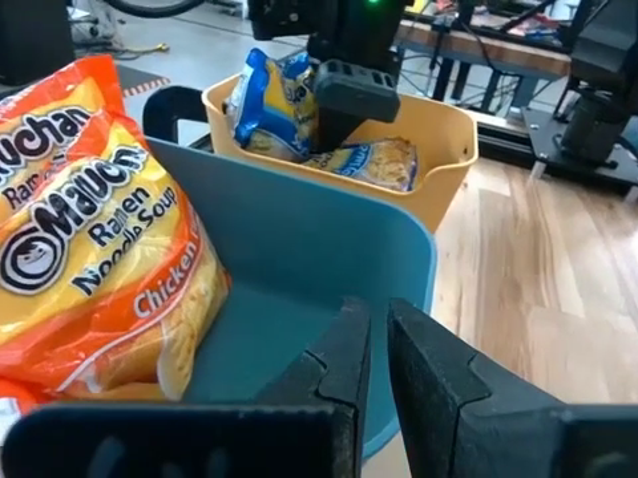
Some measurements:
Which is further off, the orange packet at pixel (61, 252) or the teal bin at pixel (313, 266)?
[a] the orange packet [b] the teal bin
b
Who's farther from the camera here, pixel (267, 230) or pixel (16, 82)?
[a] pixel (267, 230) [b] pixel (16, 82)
b
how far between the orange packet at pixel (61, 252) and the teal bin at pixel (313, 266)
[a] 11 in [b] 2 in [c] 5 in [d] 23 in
c
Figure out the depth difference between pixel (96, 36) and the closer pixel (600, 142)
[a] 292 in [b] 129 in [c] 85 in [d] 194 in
b
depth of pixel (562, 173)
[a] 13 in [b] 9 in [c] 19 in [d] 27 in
c
